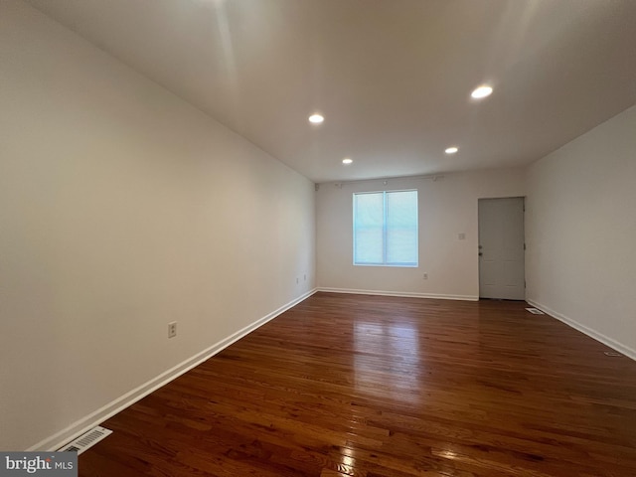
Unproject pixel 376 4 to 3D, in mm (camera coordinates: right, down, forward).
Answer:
(327, -1317, 1458)

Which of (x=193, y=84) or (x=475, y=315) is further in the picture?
(x=475, y=315)

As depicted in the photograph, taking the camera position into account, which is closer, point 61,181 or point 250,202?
point 61,181

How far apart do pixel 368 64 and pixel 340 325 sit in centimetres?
321

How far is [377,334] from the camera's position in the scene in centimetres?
345

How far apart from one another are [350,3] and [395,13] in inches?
10.8

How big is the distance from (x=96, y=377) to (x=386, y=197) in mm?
5532

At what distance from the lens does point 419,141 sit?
3.57m

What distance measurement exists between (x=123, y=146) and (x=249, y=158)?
5.71 ft

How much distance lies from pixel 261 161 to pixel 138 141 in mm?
1932

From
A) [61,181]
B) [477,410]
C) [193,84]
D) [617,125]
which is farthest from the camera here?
[617,125]

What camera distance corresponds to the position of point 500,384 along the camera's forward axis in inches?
89.0

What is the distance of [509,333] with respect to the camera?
11.3ft

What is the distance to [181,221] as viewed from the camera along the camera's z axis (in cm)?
248

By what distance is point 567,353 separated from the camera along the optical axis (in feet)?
9.32

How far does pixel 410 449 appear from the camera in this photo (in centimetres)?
156

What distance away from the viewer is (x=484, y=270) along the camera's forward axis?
17.7ft

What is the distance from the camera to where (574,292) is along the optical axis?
3.62 meters

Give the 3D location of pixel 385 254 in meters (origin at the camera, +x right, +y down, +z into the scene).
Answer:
(1.54, 0.38, 5.94)

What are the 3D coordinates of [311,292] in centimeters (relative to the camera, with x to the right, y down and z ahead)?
(-15, 125, 600)

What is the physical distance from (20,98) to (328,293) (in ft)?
17.7

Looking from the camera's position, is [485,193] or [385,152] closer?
[385,152]

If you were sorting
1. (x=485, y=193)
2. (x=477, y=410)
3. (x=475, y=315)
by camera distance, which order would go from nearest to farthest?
(x=477, y=410) < (x=475, y=315) < (x=485, y=193)
